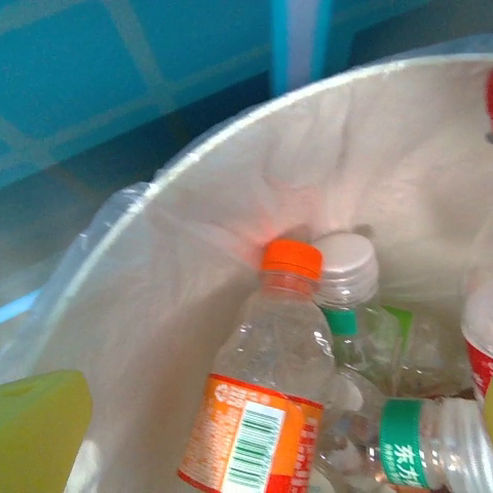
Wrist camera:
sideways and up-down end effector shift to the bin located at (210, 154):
left: 0.021 metres / up: 0.046 metres
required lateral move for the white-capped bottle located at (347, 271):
right
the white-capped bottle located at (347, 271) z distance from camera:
0.214 metres
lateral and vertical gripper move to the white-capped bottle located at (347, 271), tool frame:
right: 0.032 metres / down: 0.036 metres
